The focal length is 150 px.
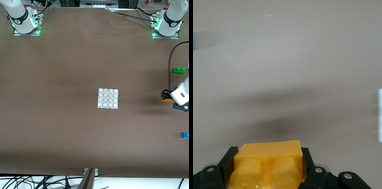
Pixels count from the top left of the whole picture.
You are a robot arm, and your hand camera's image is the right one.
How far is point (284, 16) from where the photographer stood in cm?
30.7

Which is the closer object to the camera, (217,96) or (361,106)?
(217,96)

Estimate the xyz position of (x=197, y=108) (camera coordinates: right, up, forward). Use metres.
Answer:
(-0.190, -0.029, 0.309)

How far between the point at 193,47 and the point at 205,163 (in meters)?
0.25

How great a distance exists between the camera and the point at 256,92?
32.0 centimetres

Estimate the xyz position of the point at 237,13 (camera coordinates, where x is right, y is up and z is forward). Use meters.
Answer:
(-0.100, 0.160, 0.295)

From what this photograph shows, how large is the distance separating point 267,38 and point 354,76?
0.666 ft

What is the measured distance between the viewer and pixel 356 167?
0.37 metres

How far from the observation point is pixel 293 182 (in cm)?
11.3

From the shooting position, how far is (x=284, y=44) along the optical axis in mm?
314

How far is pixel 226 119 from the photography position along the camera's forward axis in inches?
12.60

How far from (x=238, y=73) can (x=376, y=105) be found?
12.37 inches

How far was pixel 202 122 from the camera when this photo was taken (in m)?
0.31

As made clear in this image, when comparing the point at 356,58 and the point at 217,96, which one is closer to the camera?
the point at 217,96

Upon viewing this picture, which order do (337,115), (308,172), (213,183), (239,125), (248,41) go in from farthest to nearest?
(337,115) → (239,125) → (248,41) → (308,172) → (213,183)

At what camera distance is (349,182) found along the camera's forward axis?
0.10 meters
